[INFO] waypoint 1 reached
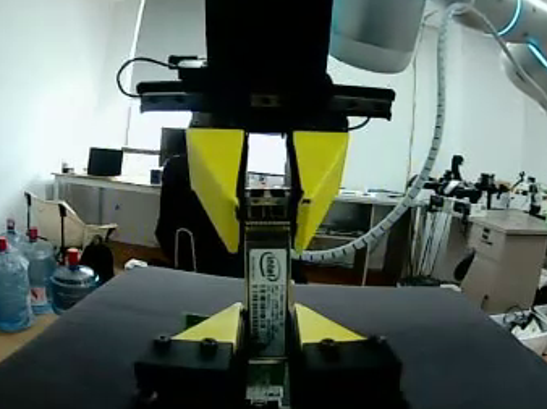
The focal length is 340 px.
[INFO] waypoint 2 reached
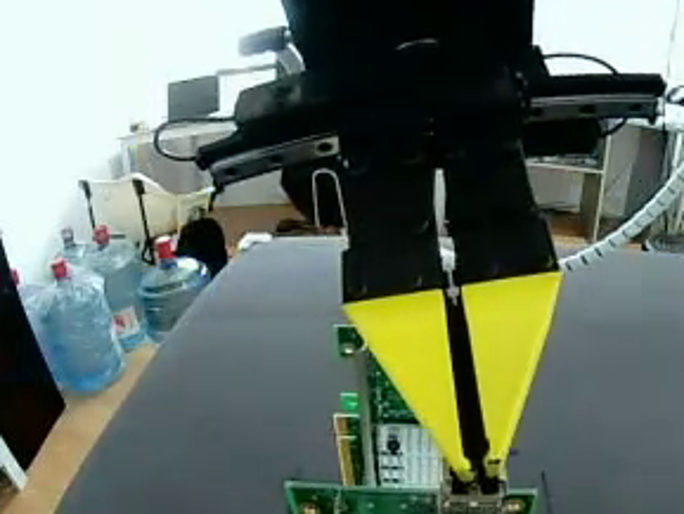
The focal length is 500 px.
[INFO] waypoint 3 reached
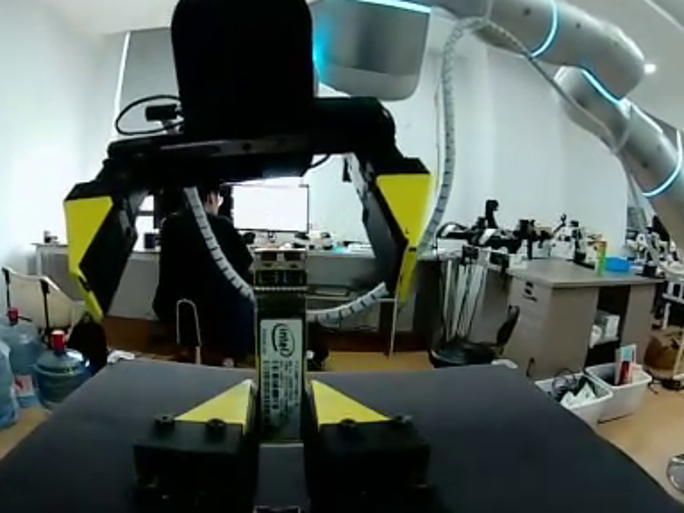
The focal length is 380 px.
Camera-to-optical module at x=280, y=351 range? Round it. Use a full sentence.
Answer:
The optical module at x=280, y=351 is at a depth of 0.1m.
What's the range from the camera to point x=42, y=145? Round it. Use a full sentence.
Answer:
Point x=42, y=145 is at a depth of 2.0m.
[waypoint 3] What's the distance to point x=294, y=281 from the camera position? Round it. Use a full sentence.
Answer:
From where the picture was taken, point x=294, y=281 is about 0.1m away.
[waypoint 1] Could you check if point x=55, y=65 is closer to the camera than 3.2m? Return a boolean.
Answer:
true
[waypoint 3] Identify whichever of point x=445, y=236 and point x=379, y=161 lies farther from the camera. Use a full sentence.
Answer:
Between point x=379, y=161 and point x=445, y=236, the one that lies farther from the camera is point x=445, y=236.
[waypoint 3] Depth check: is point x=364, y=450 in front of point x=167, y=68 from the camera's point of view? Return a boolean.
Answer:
true
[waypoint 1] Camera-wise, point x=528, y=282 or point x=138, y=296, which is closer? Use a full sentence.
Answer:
Of point x=528, y=282 and point x=138, y=296, the shallower in depth is point x=138, y=296.
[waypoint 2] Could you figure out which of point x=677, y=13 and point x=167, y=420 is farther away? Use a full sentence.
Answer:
Out of point x=677, y=13 and point x=167, y=420, the one further from the camera is point x=677, y=13.
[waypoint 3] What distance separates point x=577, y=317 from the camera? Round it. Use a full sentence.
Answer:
Measured from the camera, point x=577, y=317 is 1.7m away.
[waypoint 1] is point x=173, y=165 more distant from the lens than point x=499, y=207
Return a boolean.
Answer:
false
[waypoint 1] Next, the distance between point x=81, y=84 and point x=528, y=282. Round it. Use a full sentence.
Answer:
Measured in 3D, the distance from point x=81, y=84 to point x=528, y=282 is 3.8m.
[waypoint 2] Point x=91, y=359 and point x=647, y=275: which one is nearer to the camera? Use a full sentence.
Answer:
Weighing point x=91, y=359 against point x=647, y=275 for camera distance, the nearer is point x=647, y=275.
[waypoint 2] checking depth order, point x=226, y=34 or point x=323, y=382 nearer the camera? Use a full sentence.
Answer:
In the depth comparison of point x=226, y=34 and point x=323, y=382, the closer one is point x=323, y=382.
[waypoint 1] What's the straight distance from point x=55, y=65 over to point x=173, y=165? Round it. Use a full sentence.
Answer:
The vector from point x=55, y=65 to point x=173, y=165 has a length of 1.4m.
